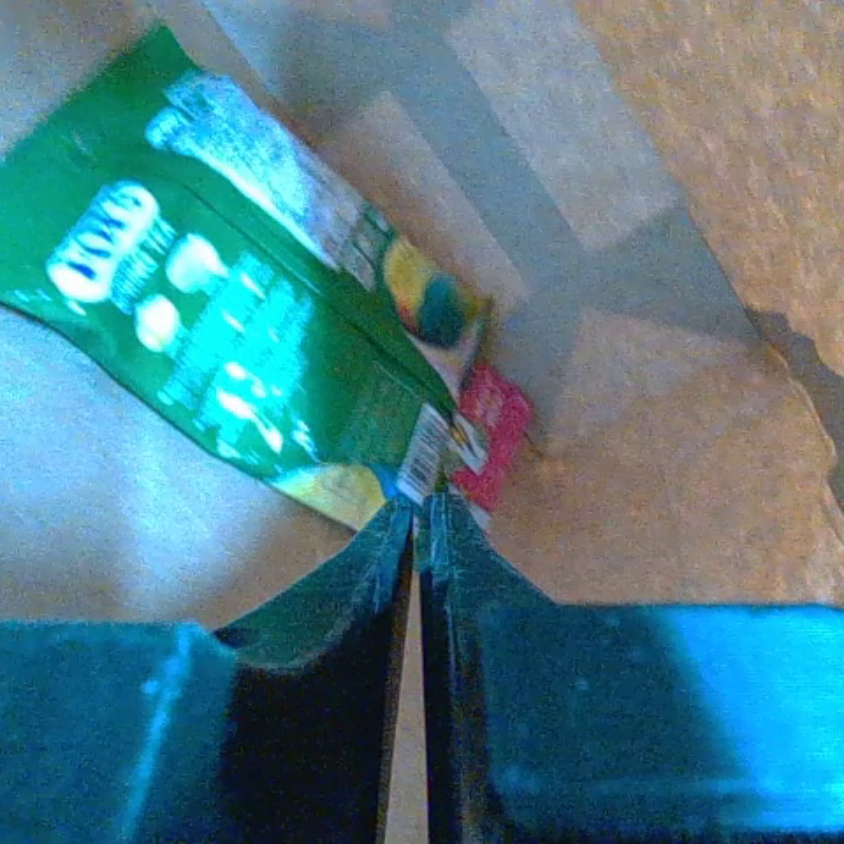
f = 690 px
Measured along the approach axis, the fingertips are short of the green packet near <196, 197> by 0.13 m.
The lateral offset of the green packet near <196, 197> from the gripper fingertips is 0.08 m to the left.
